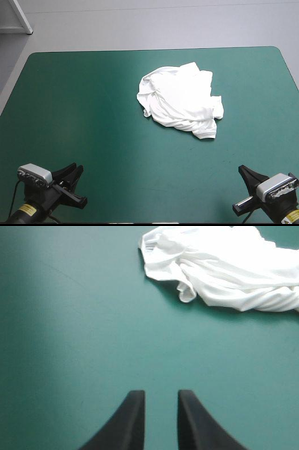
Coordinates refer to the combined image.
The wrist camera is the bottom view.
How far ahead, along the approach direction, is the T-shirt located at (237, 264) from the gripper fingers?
Approximately 0.395 m
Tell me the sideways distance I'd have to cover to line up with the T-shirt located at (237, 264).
Right 0.133 m
